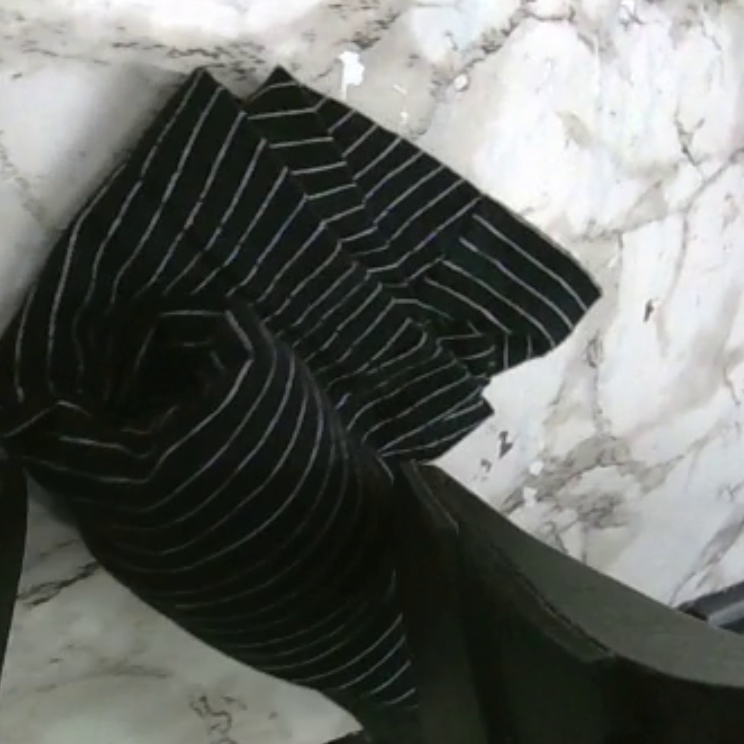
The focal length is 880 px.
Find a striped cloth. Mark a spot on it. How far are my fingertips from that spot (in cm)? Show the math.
Where the fingertips would meet: pixel (205, 482), depth ≈ 14.9 cm
Striped cloth: pixel (201, 320), depth ≈ 14.8 cm
Forward = object depth - fingertip depth = 14.8 - 14.9 = -0.1 cm
Right of the fingertips ≈ -0.1 cm
Down from the fingertips ≈ -2.7 cm
Straight-line distance = sqrt(forward^2 + right^2 + down^2) = sqrt((-0.1)^2 + (-0.1)^2 + (-2.7)^2) = 2.7 cm
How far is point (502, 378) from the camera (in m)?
0.249
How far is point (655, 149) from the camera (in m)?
0.261
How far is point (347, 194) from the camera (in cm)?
16.6
